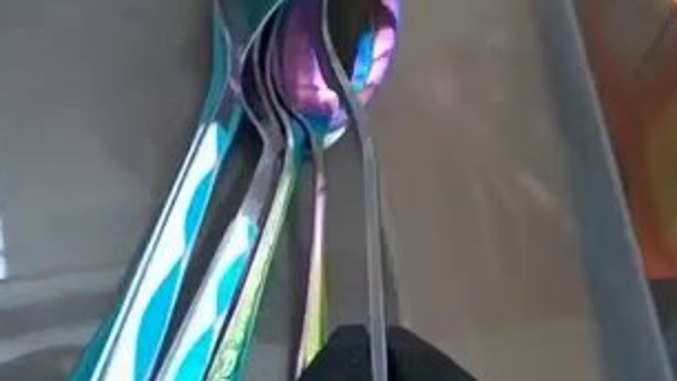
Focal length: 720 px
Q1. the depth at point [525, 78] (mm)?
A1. Its depth is about 265 millimeters.

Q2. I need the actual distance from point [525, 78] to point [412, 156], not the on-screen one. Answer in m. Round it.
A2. Approximately 0.06 meters.

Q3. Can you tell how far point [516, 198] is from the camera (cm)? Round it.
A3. Close to 25 centimeters.

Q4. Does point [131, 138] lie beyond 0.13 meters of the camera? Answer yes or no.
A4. yes

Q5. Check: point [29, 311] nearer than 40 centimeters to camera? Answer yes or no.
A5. yes

